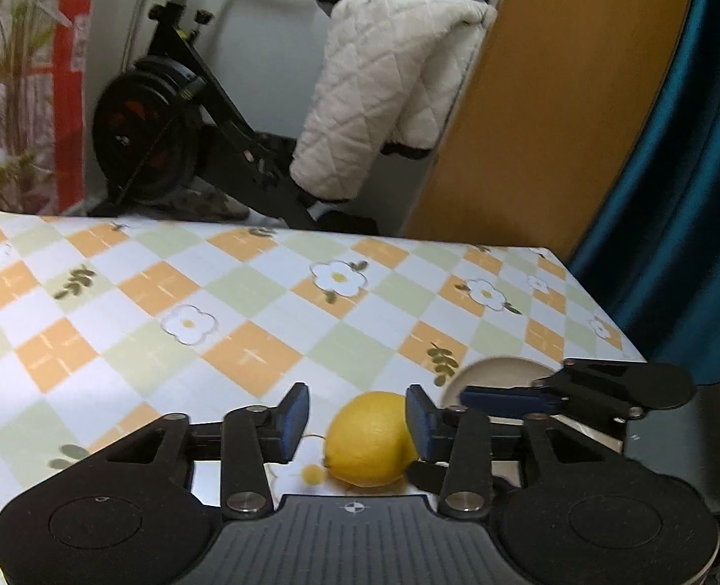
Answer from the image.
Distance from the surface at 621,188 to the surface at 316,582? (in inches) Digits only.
27.9

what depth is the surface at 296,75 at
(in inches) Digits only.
41.1

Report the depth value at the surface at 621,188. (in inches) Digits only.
20.5

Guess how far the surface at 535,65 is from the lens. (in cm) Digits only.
45.3

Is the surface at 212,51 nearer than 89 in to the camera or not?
Yes

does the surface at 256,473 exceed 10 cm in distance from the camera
No

